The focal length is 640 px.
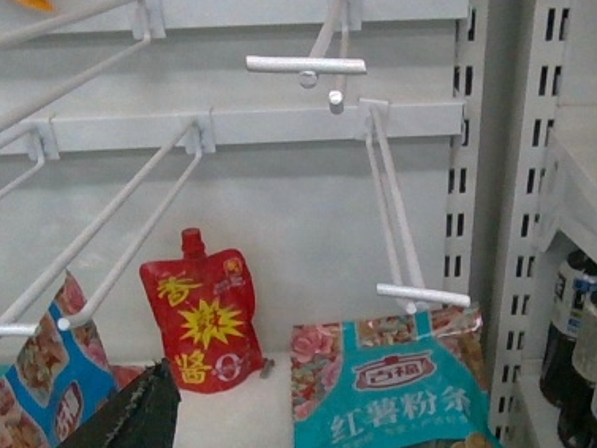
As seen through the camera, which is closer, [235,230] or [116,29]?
[116,29]

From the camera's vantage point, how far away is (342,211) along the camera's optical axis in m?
0.620

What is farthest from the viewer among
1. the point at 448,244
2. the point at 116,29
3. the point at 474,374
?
the point at 448,244

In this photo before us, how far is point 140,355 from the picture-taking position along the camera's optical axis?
687 millimetres

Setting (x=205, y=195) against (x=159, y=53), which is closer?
(x=159, y=53)

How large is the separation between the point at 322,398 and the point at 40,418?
29.0 centimetres

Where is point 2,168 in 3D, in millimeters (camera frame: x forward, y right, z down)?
(598, -260, -48)

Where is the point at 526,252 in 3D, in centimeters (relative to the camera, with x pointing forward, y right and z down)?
(63.6, 23.6, 3.0)

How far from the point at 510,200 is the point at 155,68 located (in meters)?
0.350

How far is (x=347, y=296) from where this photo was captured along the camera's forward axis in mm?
665

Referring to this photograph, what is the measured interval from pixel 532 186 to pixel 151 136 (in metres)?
0.355

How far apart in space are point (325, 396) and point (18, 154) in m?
0.349

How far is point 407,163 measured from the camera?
59.6 cm

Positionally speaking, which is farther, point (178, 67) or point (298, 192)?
point (298, 192)

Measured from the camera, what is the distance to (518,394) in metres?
0.693

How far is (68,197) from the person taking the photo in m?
0.614

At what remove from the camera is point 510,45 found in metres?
0.565

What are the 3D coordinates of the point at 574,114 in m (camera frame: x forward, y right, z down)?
(0.563, 0.253, -0.101)

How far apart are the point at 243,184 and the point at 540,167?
283 millimetres

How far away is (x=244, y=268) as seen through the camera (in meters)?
0.605

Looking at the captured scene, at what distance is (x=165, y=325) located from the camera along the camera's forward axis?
61.8cm

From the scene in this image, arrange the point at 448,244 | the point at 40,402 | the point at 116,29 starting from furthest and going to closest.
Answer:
1. the point at 448,244
2. the point at 116,29
3. the point at 40,402

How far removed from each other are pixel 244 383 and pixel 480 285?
0.275 meters
